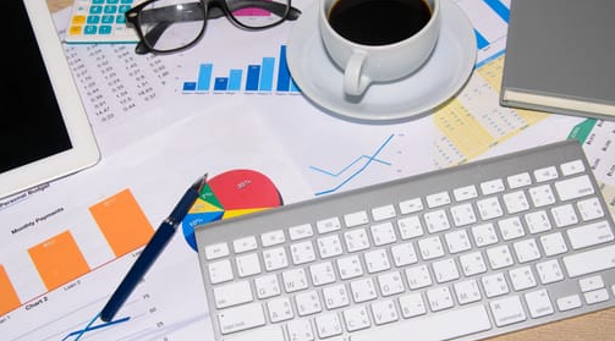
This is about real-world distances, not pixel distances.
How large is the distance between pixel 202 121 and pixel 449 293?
315 millimetres

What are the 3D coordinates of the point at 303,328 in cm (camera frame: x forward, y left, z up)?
(56, 0, -14)

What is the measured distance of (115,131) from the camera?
0.69 m

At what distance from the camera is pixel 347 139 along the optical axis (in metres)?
0.67

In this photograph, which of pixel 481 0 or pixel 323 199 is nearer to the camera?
pixel 323 199

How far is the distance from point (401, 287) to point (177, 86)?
34 cm

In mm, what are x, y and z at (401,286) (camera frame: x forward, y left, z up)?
(567, -83, -103)

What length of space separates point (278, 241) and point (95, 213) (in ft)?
0.65

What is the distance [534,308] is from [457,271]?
0.07 meters

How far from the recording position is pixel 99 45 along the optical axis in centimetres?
74

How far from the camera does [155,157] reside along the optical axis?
68 cm

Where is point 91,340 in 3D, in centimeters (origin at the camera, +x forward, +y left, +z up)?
(59, 20, -16)

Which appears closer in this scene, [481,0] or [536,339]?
[536,339]

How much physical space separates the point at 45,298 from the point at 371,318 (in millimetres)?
311

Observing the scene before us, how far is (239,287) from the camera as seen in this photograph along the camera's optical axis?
0.57 metres

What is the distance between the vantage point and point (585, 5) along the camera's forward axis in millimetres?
678

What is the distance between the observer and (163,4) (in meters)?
0.75

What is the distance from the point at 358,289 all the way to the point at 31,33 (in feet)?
1.49

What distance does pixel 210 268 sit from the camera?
582mm

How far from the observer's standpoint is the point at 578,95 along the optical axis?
0.63 metres

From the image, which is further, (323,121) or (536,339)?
(323,121)
